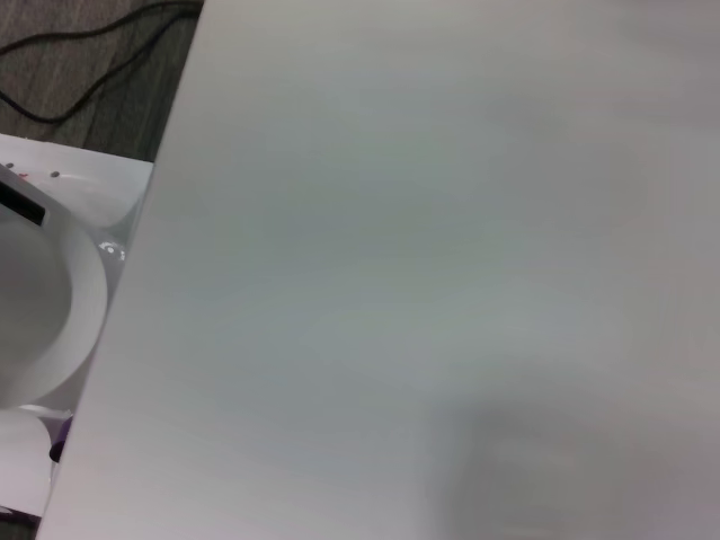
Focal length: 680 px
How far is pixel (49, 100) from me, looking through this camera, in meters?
1.094

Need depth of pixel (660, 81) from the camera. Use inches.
9.0

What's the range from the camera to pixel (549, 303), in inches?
8.3

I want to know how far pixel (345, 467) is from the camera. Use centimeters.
20.4

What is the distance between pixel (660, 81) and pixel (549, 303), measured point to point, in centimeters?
8.5

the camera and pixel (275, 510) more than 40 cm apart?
no

